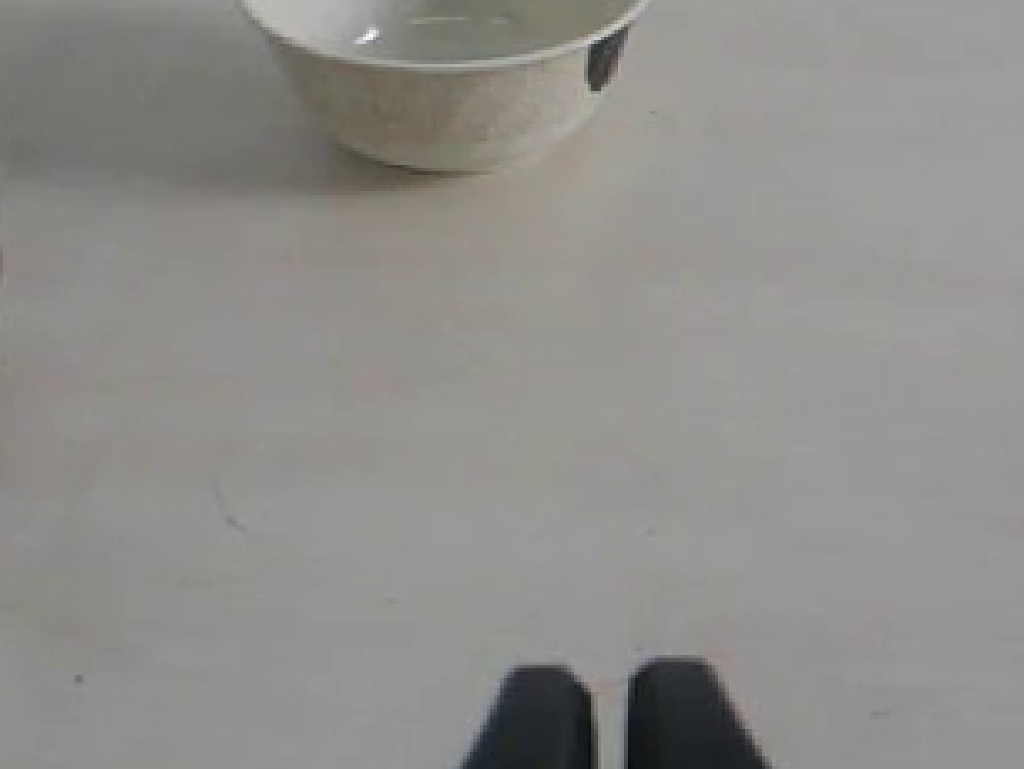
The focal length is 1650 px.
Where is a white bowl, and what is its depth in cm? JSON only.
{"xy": [448, 21], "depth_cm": 56.1}
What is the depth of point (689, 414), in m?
0.410
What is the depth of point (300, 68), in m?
0.476
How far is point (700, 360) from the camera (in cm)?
42.9
